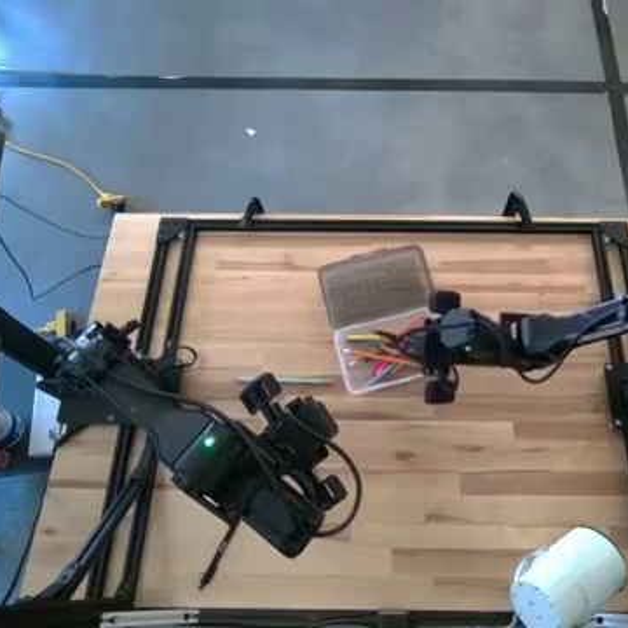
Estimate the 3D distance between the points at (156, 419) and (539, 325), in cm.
53.3
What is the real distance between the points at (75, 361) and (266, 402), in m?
0.212
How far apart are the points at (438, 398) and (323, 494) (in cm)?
31.2
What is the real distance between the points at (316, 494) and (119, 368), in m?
0.264
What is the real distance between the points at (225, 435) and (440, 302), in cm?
48.3
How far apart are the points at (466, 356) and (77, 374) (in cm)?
54.2
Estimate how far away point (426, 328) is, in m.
0.935
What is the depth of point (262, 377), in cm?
68.0
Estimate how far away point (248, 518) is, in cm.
55.9
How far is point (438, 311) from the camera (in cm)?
91.9
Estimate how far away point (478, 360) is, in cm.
86.9
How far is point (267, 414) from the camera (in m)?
0.686
